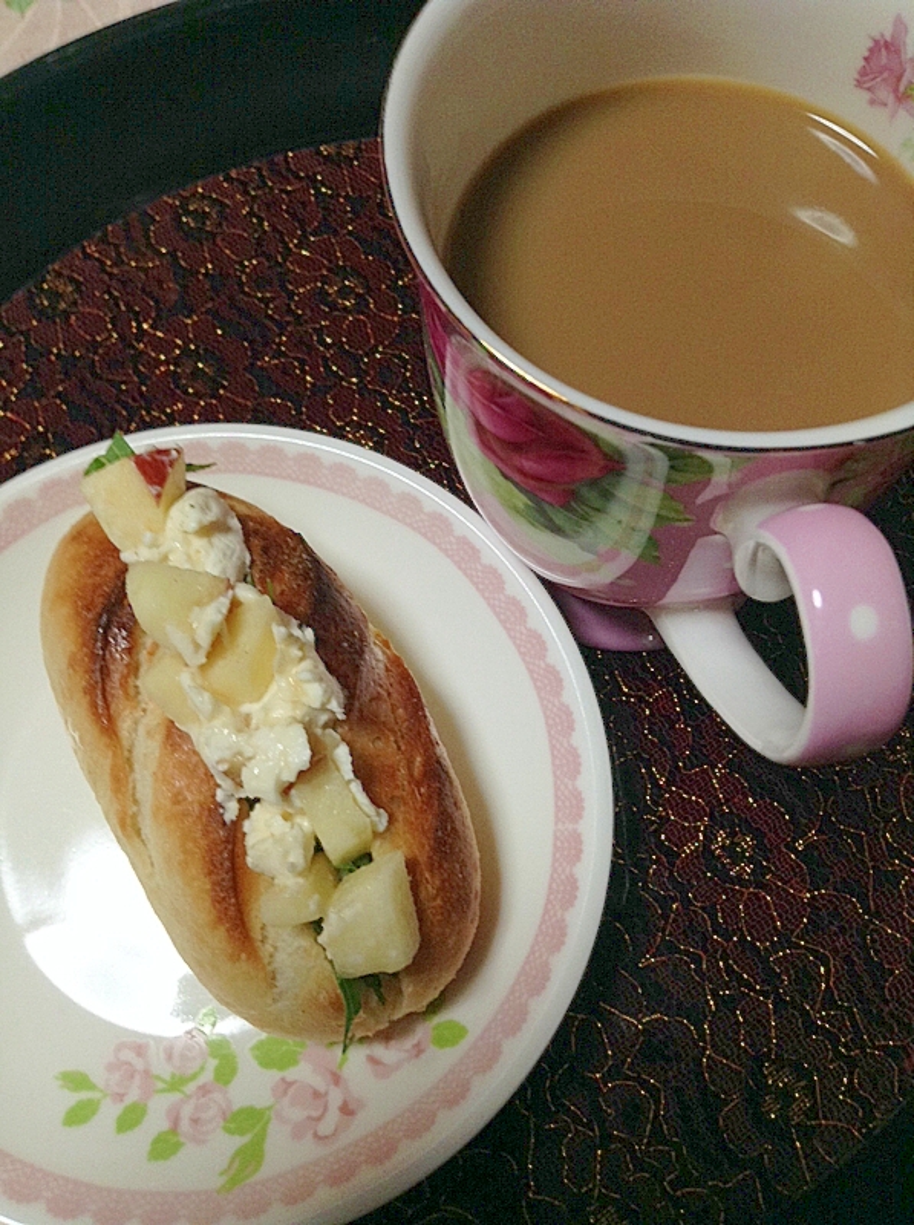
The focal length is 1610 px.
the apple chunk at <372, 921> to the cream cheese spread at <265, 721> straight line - 4.0 cm
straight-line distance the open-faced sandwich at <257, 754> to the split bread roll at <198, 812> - 1.8 cm
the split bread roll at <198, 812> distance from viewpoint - 29.1 cm
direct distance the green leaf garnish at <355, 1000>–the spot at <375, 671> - 6.2 cm
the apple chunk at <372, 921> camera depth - 28.1 cm
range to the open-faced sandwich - 28.3 cm
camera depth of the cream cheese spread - 28.6 cm
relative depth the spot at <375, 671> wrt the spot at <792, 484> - 6.5 cm
